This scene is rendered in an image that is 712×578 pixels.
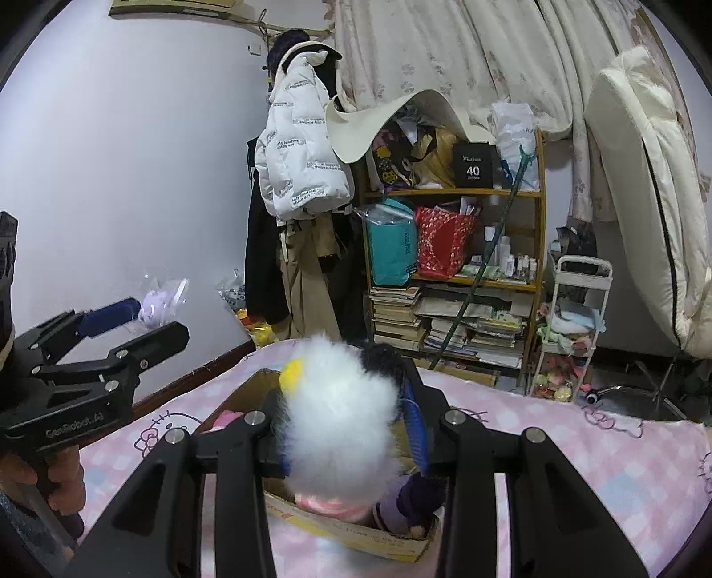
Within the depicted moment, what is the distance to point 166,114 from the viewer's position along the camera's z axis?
799 millimetres

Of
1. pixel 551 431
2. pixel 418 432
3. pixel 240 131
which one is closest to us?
pixel 418 432

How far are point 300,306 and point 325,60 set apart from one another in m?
1.148

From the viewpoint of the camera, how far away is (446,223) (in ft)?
2.975

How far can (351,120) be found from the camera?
953mm

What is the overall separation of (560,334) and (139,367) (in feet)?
3.121

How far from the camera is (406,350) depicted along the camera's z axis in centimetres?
115.3

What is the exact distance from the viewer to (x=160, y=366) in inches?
39.08

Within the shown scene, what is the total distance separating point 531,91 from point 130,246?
67.69 inches

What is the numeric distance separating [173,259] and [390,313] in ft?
3.173

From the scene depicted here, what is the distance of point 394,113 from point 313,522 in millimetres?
955

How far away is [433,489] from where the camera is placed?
0.514ft

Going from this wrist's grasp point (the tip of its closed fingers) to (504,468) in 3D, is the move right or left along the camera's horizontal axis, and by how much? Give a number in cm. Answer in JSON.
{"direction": "right", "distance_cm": 4.3}

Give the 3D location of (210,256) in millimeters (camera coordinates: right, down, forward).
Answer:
(-661, -177, 1134)

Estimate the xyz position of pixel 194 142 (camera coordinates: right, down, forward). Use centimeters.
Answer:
(-73.2, -69.6, 95.6)

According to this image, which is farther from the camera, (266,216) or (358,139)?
(266,216)

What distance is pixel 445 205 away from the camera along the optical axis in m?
0.918

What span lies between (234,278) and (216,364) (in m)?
0.446

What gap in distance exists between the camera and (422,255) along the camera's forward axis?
1.005 m

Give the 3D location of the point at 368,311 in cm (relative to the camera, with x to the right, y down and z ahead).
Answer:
(5.9, 7.0, 119.4)

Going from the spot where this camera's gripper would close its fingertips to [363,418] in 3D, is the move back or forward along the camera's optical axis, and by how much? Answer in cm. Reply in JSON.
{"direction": "back", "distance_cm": 5.2}

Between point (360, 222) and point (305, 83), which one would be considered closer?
point (305, 83)

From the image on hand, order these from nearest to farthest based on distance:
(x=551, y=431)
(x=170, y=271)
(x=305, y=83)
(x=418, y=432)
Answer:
(x=418, y=432) → (x=551, y=431) → (x=305, y=83) → (x=170, y=271)

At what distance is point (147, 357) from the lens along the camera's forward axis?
0.110 metres

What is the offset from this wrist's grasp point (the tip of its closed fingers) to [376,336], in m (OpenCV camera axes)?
(0.097, 0.146, 1.084)

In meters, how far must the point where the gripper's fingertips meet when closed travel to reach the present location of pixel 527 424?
0.360
